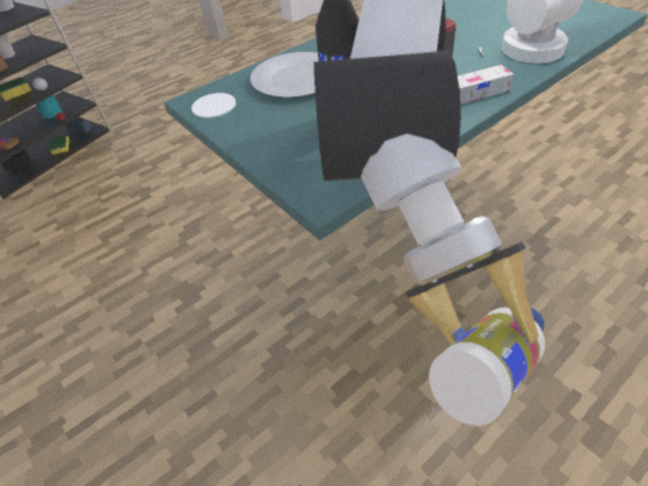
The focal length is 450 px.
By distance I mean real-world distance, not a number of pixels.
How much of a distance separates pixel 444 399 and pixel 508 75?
2.505ft

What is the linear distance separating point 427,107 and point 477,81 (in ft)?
2.020

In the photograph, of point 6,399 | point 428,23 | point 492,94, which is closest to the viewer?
point 428,23

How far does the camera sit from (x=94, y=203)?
69.75 inches

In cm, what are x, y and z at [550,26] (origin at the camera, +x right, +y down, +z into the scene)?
(47.8, -45.8, 93.2)

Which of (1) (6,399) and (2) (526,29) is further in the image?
(1) (6,399)

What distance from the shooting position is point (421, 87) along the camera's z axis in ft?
1.089

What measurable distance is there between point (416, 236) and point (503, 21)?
3.347 feet

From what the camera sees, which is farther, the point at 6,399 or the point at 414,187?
the point at 6,399

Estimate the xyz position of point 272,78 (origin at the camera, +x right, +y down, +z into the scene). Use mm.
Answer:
(-115, -371, 1011)

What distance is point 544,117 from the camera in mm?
1911

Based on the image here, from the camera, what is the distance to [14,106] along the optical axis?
178.2 cm

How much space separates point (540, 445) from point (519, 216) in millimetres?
767

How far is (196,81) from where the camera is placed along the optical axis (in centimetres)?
238.4

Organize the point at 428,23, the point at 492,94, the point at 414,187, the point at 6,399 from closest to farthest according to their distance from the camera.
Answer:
the point at 414,187, the point at 428,23, the point at 492,94, the point at 6,399

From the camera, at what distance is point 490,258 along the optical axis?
13.31 inches

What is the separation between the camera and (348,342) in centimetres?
126.6

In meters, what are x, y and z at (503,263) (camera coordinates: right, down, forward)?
(0.129, 0.015, 0.320)

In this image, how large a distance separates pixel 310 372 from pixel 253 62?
6.197ft

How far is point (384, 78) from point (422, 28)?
84 mm

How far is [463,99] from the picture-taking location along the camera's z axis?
0.876m

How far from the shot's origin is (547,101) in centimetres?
199.2
